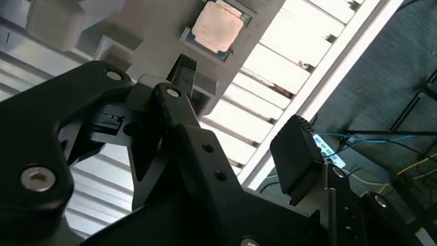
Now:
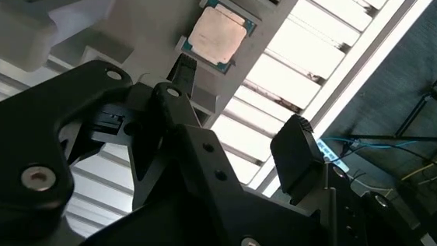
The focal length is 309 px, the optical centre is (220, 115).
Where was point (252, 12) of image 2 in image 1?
[248, 6]
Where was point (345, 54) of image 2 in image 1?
[332, 44]
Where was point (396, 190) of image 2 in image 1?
[391, 184]
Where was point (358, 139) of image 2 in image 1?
[354, 135]
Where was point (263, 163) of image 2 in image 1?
[258, 144]
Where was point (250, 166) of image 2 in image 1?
[247, 148]
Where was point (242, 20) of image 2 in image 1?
[240, 13]
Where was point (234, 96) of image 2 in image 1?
[232, 83]
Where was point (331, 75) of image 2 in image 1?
[319, 64]
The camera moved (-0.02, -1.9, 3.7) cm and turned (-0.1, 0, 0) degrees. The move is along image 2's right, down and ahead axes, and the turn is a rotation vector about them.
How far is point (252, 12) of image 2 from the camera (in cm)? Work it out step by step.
In image 1: (248, 6)
Lens distortion: small
With the camera's turn undone = (248, 6) rotated by (0.1, 0, 0) degrees = (248, 5)
Parallax in y = 5 - 12 = -7 px, too small to triangulate
Depth by eye ≈ 28.0 cm
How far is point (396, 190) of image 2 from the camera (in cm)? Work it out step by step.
In image 1: (391, 184)
Lens distortion: small
With the camera's turn undone = (391, 184) rotated by (0.1, 0, 0) degrees = (391, 183)
Parallax in y = 183 - 190 = -7 px, too small to triangulate
Depth by eye ≈ 136.3 cm
